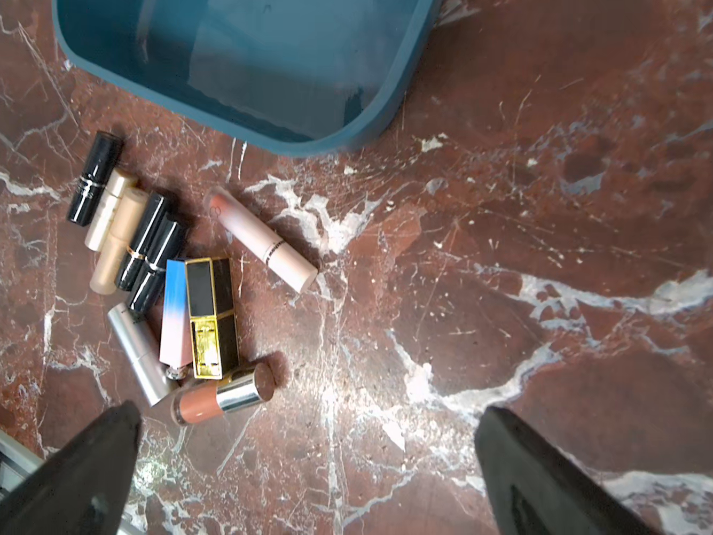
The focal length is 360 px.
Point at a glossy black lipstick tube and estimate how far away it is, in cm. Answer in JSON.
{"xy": [104, 153], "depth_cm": 29.3}
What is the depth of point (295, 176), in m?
0.242
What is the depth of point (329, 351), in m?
0.231
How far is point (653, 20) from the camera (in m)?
0.169
